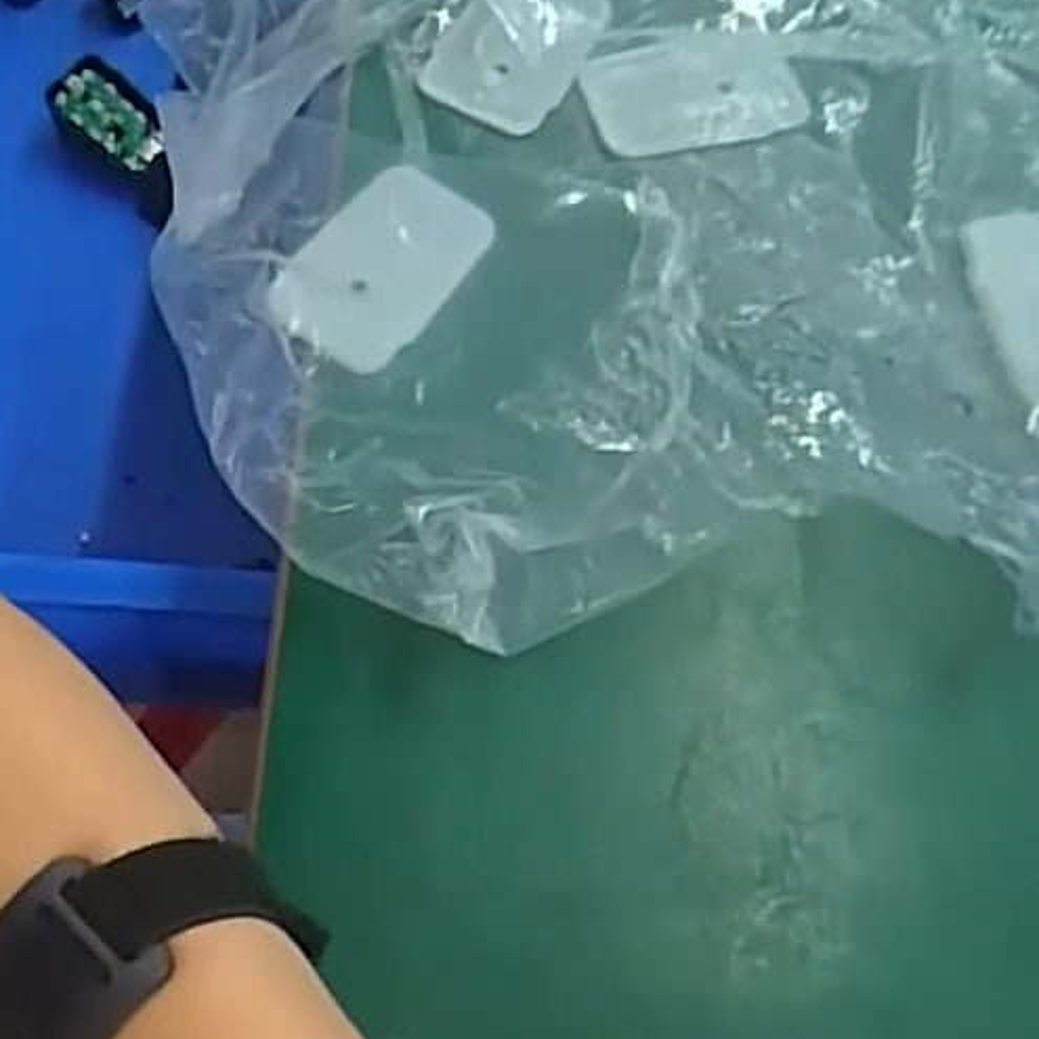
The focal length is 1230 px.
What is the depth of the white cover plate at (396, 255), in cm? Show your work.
Endpoints: (306, 344), (458, 193)
Actual size ≈ 6.3 cm
Size in pixels = √((458 − 306)² + (344 − 193)²) = 214 px
Depth = focal length × actual size ÷ size in pixels = 1230 × 6.3 ÷ 214 = 36.2 cm
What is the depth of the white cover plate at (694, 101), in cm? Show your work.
Endpoints: (586, 106), (796, 75)
Actual size ≈ 6.7 cm
Size in pixels = √((796 − 586)² + (106 − 75)²) = 212 px
Depth = focal length × actual size ÷ size in pixels = 1230 × 6.7 ÷ 212 = 38.9 cm
